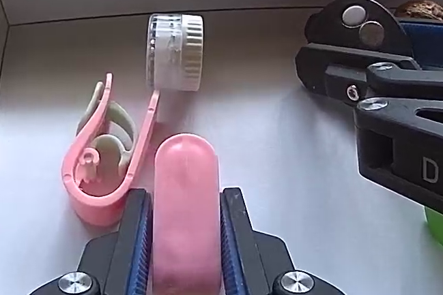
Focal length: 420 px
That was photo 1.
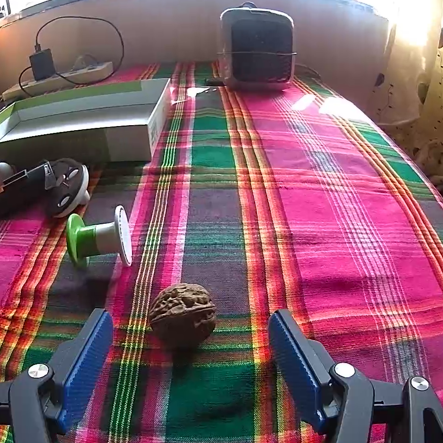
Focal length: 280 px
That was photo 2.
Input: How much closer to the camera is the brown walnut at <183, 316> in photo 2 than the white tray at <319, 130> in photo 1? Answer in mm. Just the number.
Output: 38
